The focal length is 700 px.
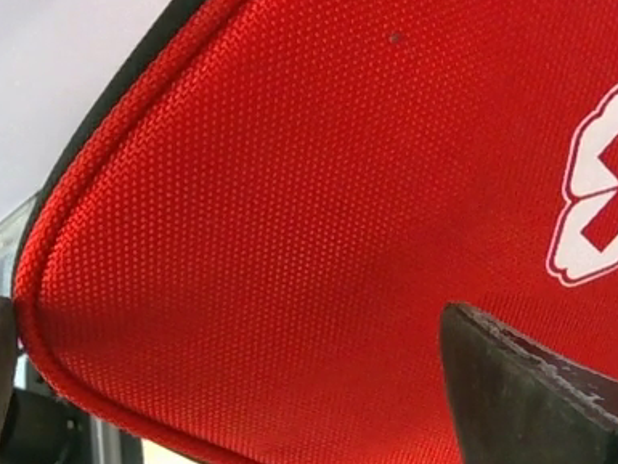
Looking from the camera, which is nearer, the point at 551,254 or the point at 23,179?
the point at 551,254

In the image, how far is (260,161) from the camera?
0.443 ft

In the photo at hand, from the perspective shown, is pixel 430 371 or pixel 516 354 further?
pixel 430 371

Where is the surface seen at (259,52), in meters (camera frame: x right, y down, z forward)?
(-0.009, -0.032, 0.124)

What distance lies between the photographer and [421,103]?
0.131m

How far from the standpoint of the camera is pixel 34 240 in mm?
134

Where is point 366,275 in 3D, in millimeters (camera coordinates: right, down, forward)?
(12, 9, 149)

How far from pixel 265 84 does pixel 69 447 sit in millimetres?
488

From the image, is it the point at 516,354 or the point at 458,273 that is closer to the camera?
the point at 516,354

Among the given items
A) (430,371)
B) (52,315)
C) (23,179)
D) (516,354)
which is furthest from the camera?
(23,179)

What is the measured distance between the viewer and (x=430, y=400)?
17.0 centimetres

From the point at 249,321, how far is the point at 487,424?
2.09 inches

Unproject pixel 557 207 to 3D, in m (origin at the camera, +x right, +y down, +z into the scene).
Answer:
(0.056, -0.005, 0.162)

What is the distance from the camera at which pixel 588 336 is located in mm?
190

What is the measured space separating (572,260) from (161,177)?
0.102m

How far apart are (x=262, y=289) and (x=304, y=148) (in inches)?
1.31

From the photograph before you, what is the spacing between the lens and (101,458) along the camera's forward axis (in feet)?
1.725

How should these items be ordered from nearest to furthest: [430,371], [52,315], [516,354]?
[516,354], [52,315], [430,371]

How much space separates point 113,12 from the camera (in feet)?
2.029

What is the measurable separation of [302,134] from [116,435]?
0.470 meters

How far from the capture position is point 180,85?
0.125 m

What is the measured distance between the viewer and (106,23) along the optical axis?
2.053ft

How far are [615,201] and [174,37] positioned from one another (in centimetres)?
11.1
